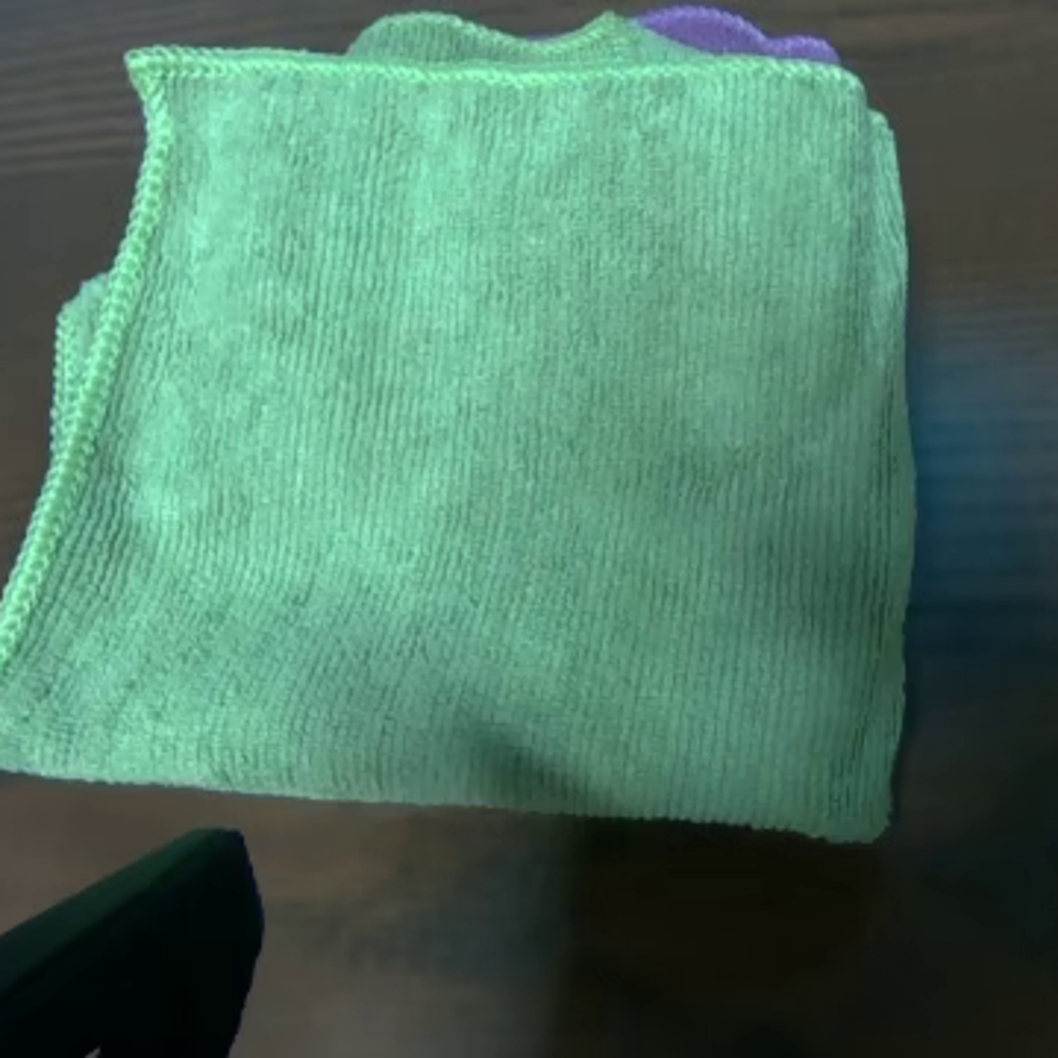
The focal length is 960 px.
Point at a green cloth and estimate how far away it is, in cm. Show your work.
Pixel: (468, 545)
Edges: (55, 375), (905, 443)
Size in the image = sqrt((905 - 55)**2 + (443 - 375)**2) = 853 px
Real size ~ 15.1 cm
Distance from the camera = focal length * real size / size in the image = 960 * 15.1 / 853 = 17.0 cm
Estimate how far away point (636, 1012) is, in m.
0.162
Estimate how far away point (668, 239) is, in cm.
15.7
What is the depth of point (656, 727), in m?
0.147
